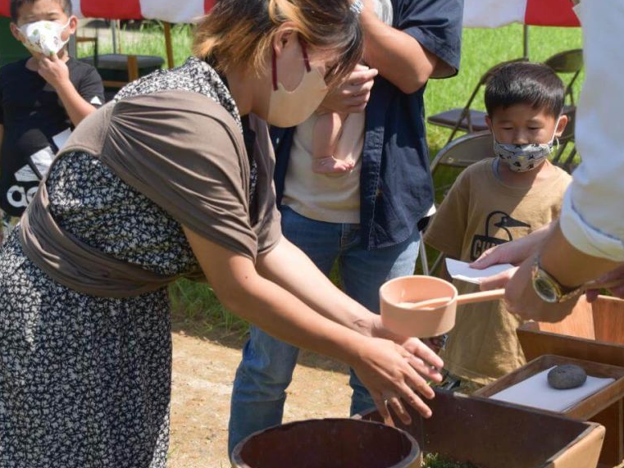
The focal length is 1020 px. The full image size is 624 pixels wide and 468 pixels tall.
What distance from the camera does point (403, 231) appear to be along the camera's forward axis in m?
2.57

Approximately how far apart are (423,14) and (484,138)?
1.93 m

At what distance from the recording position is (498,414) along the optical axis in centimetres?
180

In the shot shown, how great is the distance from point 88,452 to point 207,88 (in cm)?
69

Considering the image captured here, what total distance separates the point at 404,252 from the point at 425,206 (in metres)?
0.14

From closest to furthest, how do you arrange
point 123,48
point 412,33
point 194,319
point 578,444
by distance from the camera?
point 578,444
point 412,33
point 194,319
point 123,48

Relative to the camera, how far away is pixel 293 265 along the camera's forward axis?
2.01 metres

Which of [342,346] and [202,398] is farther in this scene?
[202,398]

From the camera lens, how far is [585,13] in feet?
3.65

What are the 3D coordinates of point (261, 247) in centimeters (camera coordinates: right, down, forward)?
(-10, 3, 196)

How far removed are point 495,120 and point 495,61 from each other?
9.30 m

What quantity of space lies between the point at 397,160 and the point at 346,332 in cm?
97

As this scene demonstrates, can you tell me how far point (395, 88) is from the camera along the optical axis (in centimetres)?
258

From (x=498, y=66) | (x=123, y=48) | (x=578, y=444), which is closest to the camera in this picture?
(x=578, y=444)

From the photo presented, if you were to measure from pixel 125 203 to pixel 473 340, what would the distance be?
1401mm

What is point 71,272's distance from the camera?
1.78 m

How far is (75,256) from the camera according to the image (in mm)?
1769

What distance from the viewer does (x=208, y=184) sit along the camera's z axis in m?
1.62

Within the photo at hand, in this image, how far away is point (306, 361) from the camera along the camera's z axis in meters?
4.25

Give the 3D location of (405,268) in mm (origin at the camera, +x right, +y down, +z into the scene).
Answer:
(239, 88, 2620)

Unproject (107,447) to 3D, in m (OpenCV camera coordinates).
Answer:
(-0.37, 0.39, 1.86)

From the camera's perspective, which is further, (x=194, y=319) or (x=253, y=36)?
(x=194, y=319)
